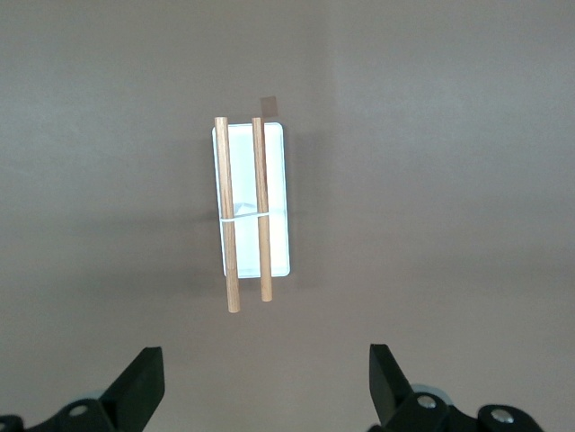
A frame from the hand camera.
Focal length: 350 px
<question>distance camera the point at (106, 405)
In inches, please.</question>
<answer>Somewhere near 4.4 inches.</answer>
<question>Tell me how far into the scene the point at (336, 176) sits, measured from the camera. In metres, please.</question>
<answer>About 0.543 metres.</answer>
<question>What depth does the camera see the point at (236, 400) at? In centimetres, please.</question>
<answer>60.8 centimetres from the camera.</answer>
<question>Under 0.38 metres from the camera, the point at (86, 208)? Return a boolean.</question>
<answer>False</answer>
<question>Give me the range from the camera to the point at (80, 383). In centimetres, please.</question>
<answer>59.4 centimetres or so.</answer>
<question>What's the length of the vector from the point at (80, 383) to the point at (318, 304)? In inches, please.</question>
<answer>They're about 17.0 inches apart.</answer>
